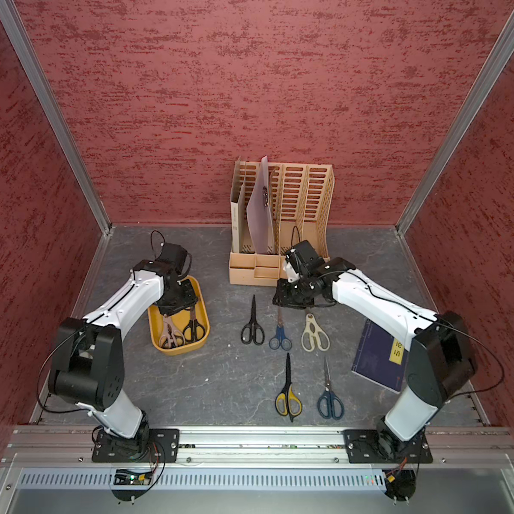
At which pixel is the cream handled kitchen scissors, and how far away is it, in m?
(314, 335), 0.933 m
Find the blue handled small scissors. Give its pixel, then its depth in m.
(280, 339), 0.933 m
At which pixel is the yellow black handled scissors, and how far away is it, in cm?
(287, 403), 81.4 cm
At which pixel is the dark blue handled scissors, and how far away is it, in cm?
(329, 404), 81.4 cm
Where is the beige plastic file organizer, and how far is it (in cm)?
(259, 236), 107.0 cm
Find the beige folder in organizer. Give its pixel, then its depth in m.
(236, 235), 0.962 m
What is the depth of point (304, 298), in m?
0.75
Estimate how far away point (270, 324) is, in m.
0.97
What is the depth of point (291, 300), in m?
0.78
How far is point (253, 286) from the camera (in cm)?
105.4
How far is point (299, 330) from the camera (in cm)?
95.6
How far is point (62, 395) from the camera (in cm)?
46.9
